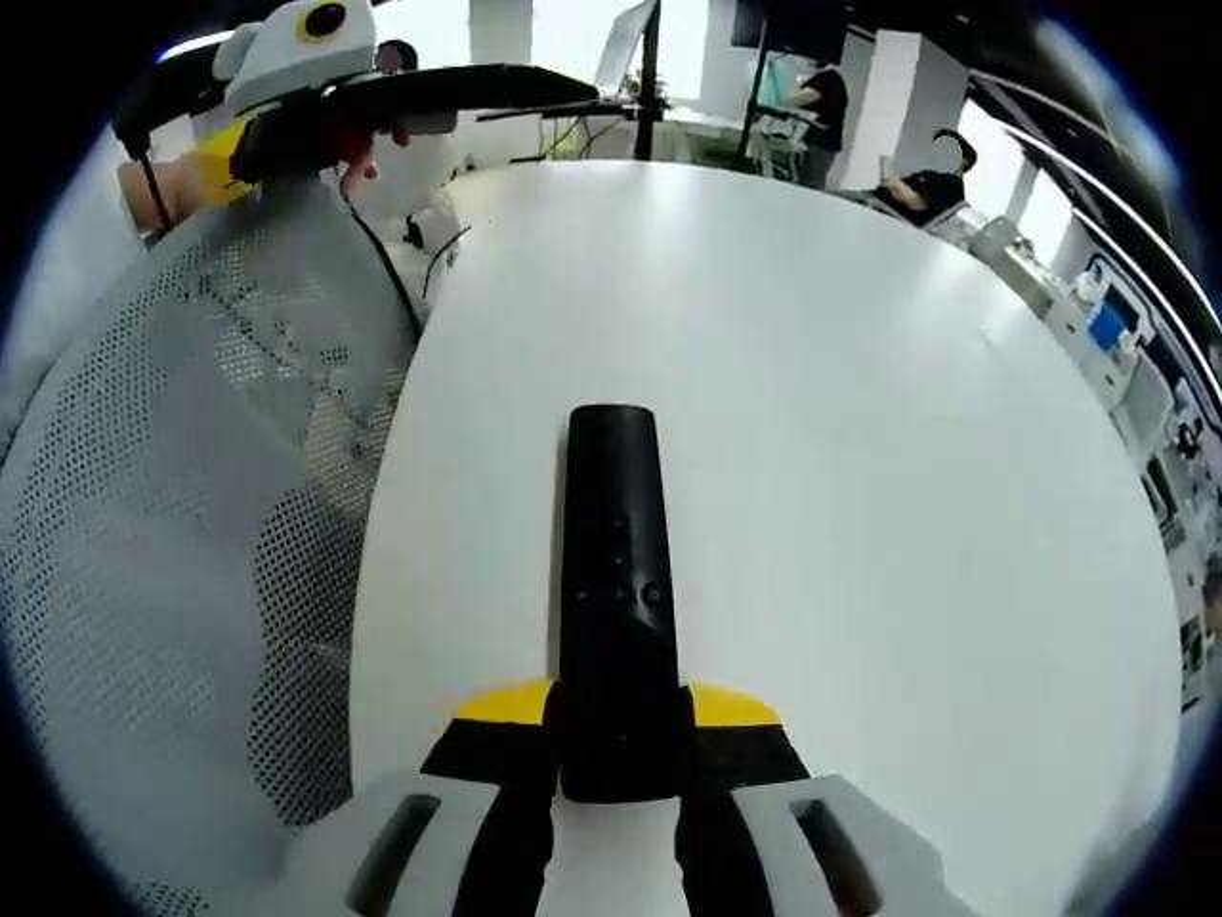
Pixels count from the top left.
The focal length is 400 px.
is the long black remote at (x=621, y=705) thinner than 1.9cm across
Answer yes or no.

no

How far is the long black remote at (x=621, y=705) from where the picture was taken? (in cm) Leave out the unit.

10.5

